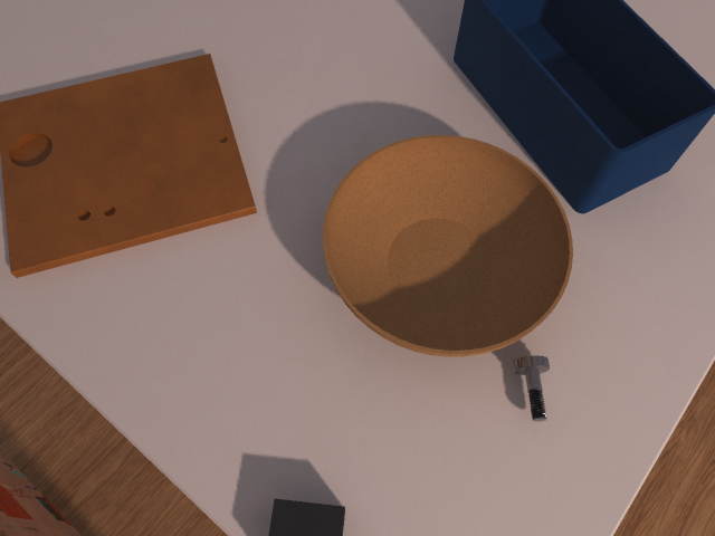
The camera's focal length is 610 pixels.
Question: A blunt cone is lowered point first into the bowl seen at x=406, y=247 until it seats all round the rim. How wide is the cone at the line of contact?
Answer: 6.7 inches

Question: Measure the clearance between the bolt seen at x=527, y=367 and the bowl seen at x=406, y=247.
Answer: 0.6 inches

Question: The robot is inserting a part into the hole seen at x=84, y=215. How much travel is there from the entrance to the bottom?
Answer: 0.2 inches

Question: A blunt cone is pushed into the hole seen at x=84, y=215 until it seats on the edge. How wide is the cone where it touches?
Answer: 0.4 inches

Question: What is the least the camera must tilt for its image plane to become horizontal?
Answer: 26 deg

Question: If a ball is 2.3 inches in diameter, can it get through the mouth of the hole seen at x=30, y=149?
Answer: nope

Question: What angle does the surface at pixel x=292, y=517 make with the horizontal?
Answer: 0 deg

